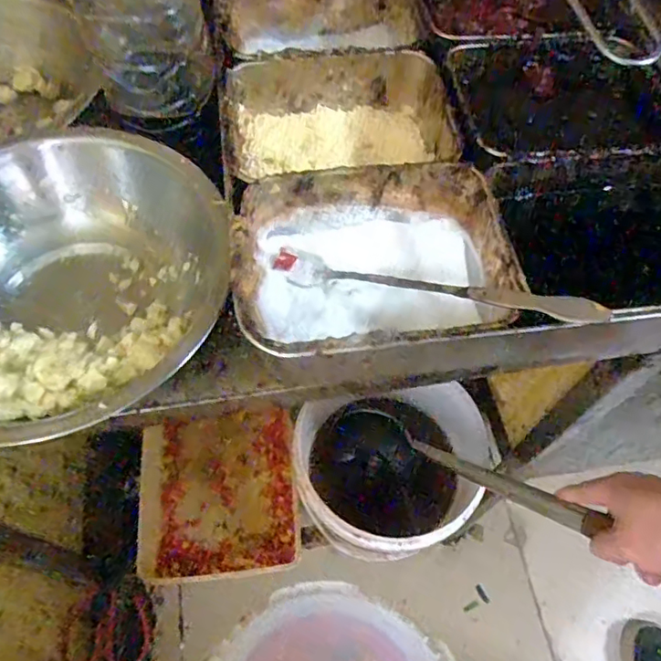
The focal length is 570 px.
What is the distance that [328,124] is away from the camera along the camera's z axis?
0.394 meters

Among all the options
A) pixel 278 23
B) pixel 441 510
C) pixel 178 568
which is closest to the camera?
pixel 278 23

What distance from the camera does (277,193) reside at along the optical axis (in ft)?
1.044

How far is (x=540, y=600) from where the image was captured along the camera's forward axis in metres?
0.999

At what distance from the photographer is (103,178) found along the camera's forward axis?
0.344 metres

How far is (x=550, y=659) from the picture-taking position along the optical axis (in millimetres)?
957

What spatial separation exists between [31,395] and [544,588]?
38.82 inches

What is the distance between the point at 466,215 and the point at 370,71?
0.125 m

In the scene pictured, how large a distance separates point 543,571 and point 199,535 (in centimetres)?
61.2

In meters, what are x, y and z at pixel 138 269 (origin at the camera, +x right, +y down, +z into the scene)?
(-0.120, -0.038, 0.359)

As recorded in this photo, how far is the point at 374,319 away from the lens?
1.098 ft

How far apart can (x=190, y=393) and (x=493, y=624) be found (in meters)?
0.890

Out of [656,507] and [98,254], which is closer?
[98,254]

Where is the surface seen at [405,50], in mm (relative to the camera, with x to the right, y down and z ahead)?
(49, -182, 374)

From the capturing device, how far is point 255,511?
0.834 metres

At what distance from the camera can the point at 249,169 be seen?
1.231ft

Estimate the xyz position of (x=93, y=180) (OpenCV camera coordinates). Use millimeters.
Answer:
(-142, -90, 343)

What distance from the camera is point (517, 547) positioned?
3.372 feet

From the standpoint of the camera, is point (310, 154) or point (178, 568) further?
point (178, 568)

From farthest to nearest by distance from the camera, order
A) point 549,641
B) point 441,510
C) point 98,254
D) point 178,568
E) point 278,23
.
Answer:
point 549,641 > point 178,568 > point 441,510 > point 278,23 > point 98,254

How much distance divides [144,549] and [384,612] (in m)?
0.380

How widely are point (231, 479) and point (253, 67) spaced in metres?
0.626
